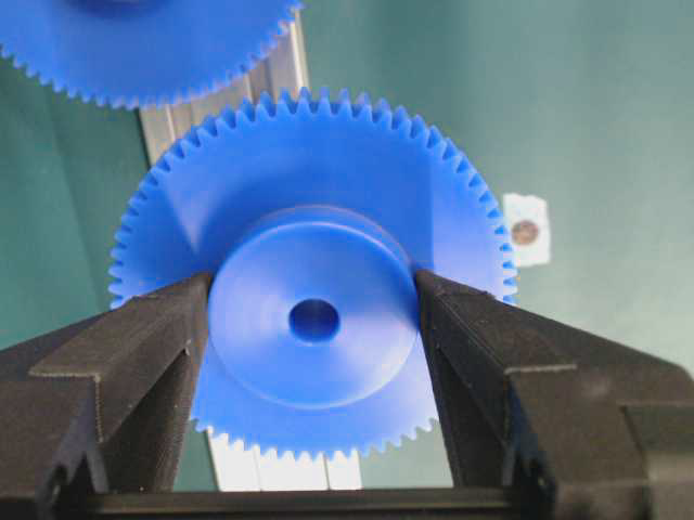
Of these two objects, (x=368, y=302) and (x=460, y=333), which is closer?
(x=460, y=333)

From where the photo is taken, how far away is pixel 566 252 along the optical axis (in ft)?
0.97

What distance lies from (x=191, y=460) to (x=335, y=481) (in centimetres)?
7.6

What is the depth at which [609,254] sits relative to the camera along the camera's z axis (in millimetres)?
295

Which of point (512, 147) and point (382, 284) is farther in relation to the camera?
point (512, 147)

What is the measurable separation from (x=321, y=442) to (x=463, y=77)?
15.9 centimetres

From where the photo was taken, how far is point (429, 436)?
1.078ft

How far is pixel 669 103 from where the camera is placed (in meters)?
0.27

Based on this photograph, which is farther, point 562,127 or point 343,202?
point 562,127

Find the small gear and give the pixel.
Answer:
[315,314]

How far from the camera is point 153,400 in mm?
133

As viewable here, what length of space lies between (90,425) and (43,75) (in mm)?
168

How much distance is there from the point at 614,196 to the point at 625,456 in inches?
9.04

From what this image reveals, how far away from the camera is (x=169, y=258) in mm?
168

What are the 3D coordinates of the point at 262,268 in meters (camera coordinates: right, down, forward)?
(-0.016, 0.003, 0.152)

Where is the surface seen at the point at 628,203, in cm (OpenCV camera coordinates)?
(12.2, -2.2, 28.7)

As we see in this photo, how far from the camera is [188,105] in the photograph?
25.4 centimetres

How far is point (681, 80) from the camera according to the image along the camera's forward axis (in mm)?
269
